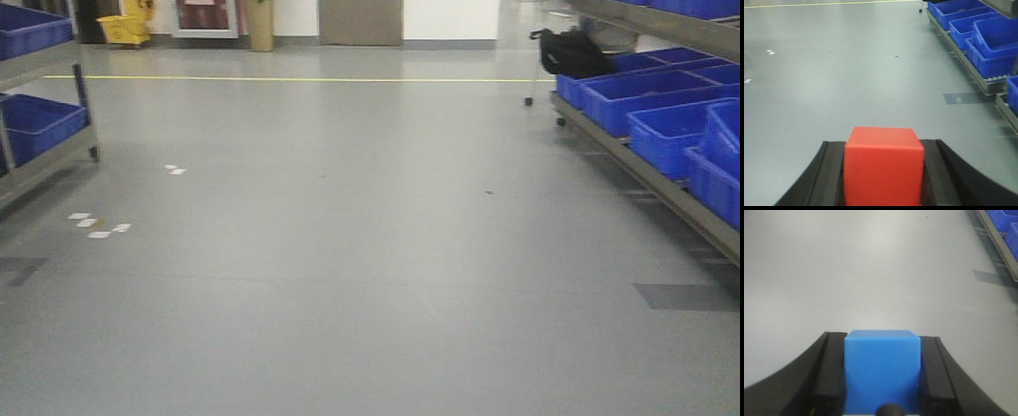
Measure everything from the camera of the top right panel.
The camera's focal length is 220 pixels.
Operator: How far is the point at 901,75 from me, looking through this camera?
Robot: 203.0 cm.
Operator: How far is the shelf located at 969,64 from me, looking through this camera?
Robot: 161.3 cm.
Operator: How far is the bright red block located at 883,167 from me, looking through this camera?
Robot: 9.6 cm.
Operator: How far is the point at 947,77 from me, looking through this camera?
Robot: 175.9 cm.
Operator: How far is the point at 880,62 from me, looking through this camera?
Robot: 224.2 cm.
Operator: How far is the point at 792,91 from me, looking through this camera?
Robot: 191.4 cm.
